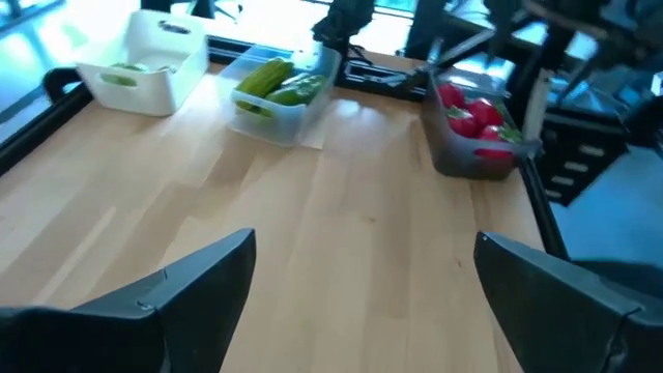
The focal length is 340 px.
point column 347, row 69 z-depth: 65.7 cm
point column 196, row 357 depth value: 7.4 cm
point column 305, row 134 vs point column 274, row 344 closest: Point column 274, row 344
